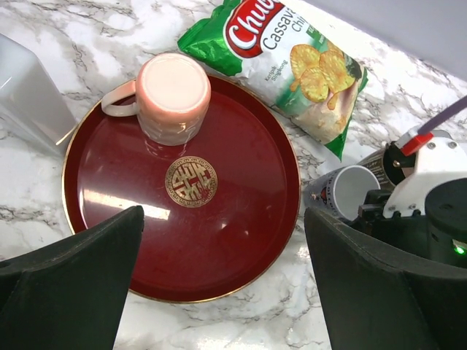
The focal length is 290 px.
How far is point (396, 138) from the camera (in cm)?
51.0
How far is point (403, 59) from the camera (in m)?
0.56
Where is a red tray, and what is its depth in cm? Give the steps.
Location: (217, 195)
Opposite edges: (69, 222), (297, 167)
Size in the image = √((297 - 69)² + (222 - 167)²) = 235 px
Real size ≈ 29.8 cm
Distance from the camera = focal length × real size / size in the image = 290 × 29.8 / 235 = 36.8 cm
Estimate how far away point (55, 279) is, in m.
0.08
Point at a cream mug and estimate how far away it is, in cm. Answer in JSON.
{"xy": [171, 87], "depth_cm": 31.1}
